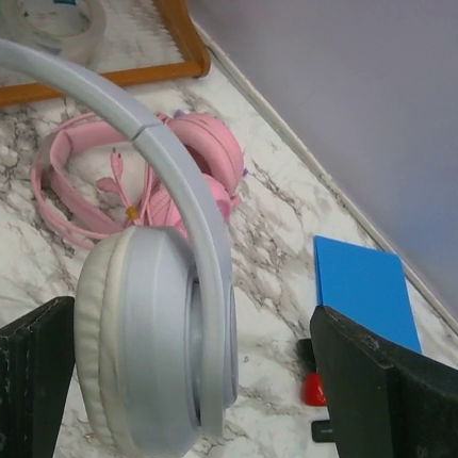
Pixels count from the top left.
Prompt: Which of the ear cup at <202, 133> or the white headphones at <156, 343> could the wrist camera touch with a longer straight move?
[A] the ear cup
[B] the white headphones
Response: [A] the ear cup

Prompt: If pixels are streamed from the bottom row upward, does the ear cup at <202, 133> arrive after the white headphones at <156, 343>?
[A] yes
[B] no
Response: [A] yes

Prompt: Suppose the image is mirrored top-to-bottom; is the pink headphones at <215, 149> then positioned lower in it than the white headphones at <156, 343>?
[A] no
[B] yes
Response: [B] yes

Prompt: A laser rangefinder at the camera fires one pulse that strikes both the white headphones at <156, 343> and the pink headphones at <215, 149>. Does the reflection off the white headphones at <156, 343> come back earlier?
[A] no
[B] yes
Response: [B] yes

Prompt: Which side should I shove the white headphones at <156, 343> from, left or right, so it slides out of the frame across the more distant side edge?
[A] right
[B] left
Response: [B] left

